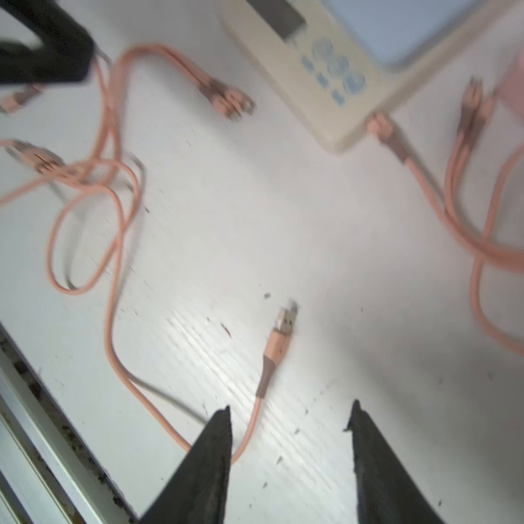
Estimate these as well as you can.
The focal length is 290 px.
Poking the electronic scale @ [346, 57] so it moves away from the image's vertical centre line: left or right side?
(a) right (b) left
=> b
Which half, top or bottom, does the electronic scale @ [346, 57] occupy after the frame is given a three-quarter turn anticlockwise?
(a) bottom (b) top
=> a
